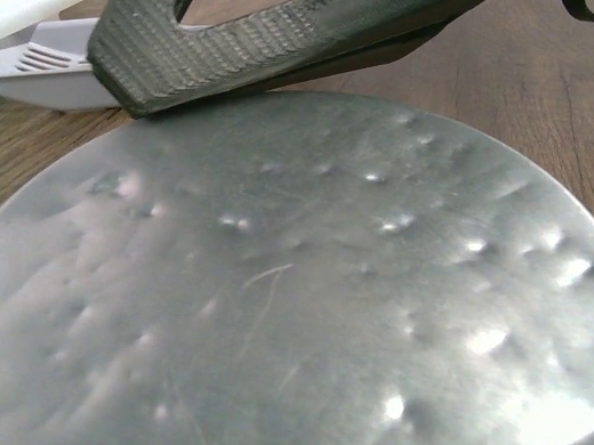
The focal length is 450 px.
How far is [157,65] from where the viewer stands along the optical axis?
0.074 m

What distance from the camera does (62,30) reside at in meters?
0.271

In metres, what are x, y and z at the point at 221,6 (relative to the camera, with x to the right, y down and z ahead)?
(-0.059, -0.169, 0.347)

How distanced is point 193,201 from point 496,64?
263 mm

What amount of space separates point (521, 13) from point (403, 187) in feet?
1.141

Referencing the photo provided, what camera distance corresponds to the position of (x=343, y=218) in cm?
6.7

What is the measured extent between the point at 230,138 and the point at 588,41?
32.5cm

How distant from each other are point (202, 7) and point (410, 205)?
0.335m

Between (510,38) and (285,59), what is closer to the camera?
(285,59)

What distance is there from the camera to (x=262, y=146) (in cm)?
7.6

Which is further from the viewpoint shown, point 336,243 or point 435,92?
point 435,92

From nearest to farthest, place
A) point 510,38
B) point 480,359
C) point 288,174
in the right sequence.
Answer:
point 480,359, point 288,174, point 510,38

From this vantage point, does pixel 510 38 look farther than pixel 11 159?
Yes

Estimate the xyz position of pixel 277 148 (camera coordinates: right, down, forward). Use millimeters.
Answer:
(-3, -13, 76)

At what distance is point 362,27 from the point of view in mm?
79

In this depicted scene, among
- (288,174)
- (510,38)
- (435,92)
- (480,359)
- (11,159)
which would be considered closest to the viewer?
(480,359)

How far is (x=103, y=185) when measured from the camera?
71 millimetres

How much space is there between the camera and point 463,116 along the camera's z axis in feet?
0.733

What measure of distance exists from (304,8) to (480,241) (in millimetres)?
49

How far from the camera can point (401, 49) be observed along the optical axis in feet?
0.345

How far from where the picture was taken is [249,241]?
64 mm

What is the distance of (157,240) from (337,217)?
0.026 metres

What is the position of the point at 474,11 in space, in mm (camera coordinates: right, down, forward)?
(136, -162, 343)
